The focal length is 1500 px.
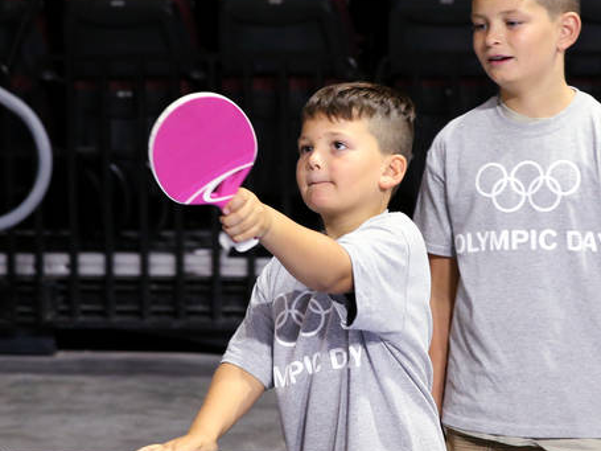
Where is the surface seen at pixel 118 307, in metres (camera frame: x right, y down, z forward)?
(-0.88, 0.40, 7.30)

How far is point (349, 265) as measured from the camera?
2.35 m

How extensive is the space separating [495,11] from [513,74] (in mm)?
127

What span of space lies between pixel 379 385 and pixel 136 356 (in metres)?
4.58

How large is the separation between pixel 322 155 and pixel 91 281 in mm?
4933

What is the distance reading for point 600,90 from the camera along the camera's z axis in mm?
6846

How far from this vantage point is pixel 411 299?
2490mm

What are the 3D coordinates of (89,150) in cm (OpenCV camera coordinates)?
(-100, -36, 715)

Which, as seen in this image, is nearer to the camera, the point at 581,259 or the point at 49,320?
the point at 581,259

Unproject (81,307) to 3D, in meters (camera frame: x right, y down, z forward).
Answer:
(-1.04, 0.39, 7.19)

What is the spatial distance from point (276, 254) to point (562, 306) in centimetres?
79

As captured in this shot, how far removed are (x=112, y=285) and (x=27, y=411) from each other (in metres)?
1.19

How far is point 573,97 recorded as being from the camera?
2890 millimetres

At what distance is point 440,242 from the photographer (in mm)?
2920

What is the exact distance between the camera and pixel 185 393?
626cm

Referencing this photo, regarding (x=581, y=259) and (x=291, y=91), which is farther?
(x=291, y=91)

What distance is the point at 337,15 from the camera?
7.53 m

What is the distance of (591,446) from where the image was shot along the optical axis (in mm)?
2799

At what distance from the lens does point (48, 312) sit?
7.01m

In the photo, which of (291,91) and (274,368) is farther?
(291,91)

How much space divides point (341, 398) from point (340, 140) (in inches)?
17.2
